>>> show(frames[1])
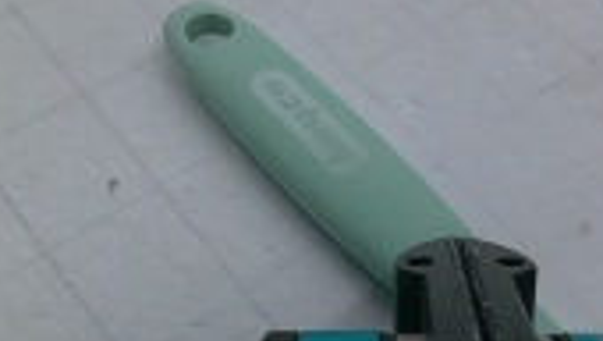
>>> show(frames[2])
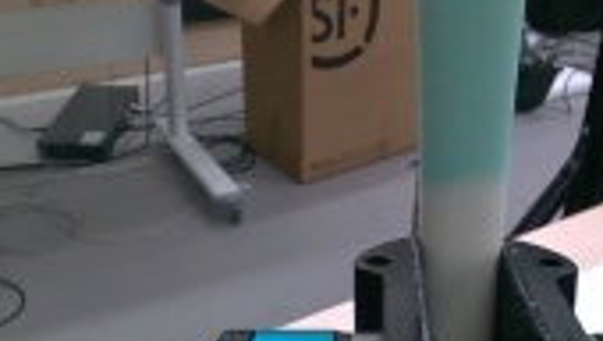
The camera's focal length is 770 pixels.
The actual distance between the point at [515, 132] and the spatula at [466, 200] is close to 242.6 centimeters.
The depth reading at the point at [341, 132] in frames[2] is 207.6 centimeters.
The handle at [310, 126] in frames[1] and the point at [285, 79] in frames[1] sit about 1.1 centimeters from each other.
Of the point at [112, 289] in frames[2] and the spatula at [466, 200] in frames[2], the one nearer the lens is the spatula at [466, 200] in frames[2].
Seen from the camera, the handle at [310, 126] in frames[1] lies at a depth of 12.6 centimeters.
